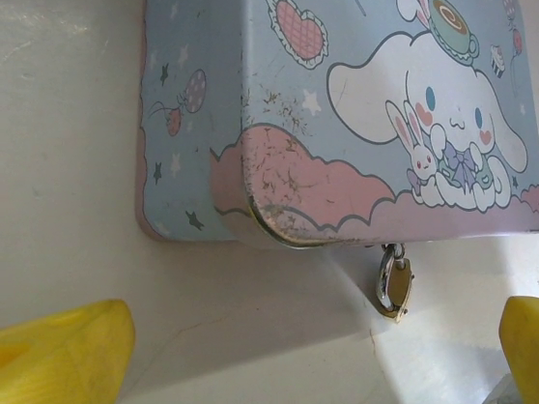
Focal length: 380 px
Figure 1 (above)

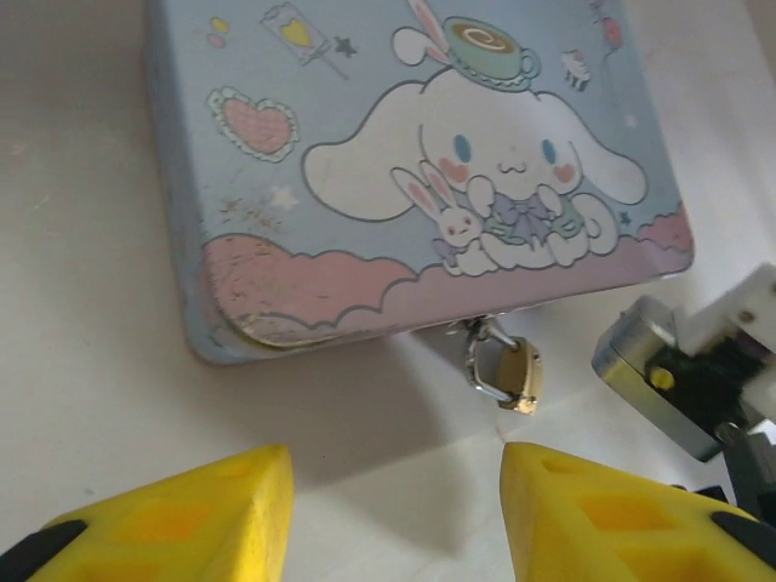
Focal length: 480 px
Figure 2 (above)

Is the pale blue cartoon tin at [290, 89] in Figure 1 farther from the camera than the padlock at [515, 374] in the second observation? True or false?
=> false
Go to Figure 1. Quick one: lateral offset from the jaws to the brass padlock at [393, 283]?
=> 4.0 cm to the right
